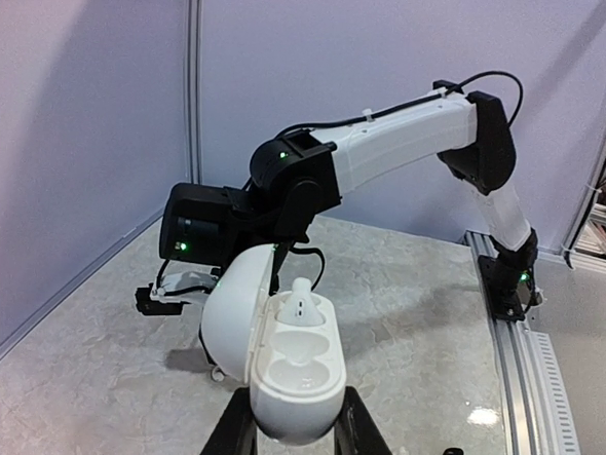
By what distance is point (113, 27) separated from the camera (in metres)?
0.50

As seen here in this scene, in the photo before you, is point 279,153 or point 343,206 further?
point 343,206

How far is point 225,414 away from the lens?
7.8 centimetres

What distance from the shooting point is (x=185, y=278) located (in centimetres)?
37.4

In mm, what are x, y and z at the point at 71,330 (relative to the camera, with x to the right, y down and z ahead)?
(-355, 160, 440)

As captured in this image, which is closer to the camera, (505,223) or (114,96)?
(505,223)

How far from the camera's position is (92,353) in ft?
1.36

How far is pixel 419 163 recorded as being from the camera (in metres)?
0.77

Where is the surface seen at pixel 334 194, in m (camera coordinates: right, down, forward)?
(0.028, -0.029, 0.312)

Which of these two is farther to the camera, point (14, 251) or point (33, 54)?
point (14, 251)

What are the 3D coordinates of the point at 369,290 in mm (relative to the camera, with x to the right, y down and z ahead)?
(116, 110, 601)

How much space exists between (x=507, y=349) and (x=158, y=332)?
0.55 meters

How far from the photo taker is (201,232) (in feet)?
0.96

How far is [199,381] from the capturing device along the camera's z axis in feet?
1.34

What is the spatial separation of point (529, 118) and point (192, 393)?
2.708 ft

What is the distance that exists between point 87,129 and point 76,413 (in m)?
0.46

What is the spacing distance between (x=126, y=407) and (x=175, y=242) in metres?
0.25

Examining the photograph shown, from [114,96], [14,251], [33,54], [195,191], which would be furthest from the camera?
[114,96]

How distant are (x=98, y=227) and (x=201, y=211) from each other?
0.45m

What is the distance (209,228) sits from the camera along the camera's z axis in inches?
11.56

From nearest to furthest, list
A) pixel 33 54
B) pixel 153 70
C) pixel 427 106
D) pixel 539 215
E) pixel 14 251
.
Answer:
pixel 427 106
pixel 33 54
pixel 14 251
pixel 153 70
pixel 539 215

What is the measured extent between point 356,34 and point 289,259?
496mm

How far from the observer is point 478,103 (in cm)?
32.3
